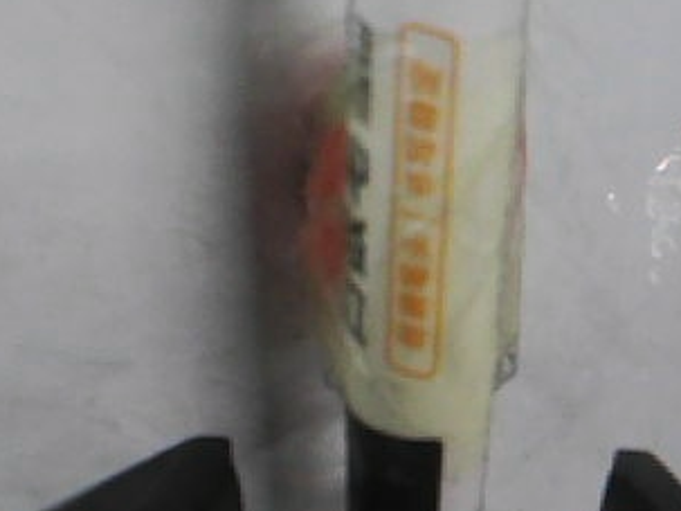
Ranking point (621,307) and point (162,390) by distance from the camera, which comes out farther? Point (621,307).
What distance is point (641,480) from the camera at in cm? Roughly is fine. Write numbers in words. Eleven centimetres.
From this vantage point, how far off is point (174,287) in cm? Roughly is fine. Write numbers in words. Eleven centimetres.
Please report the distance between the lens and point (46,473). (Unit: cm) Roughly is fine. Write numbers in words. Eleven centimetres.
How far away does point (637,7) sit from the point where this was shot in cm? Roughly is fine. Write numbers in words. Fourteen centimetres.
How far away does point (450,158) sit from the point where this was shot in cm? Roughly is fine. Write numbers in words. Nine centimetres.
